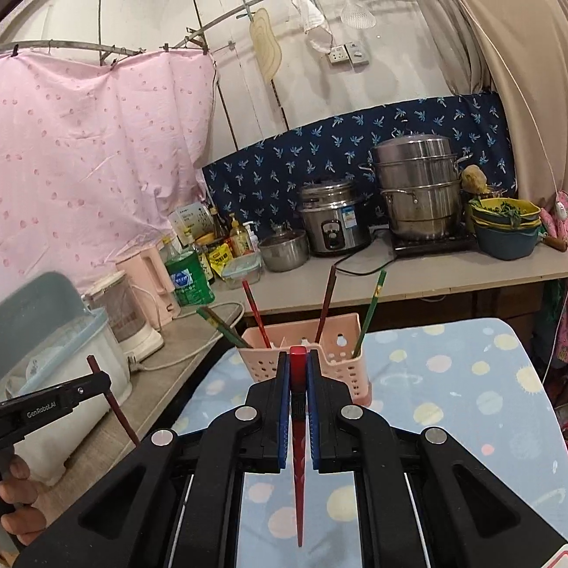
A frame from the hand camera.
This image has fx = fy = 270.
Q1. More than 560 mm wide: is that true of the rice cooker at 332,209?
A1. Nope

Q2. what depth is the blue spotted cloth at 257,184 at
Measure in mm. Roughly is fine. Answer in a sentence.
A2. Its depth is about 1220 mm.

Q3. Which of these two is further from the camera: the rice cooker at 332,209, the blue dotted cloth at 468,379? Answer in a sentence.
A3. The rice cooker sits farther back.

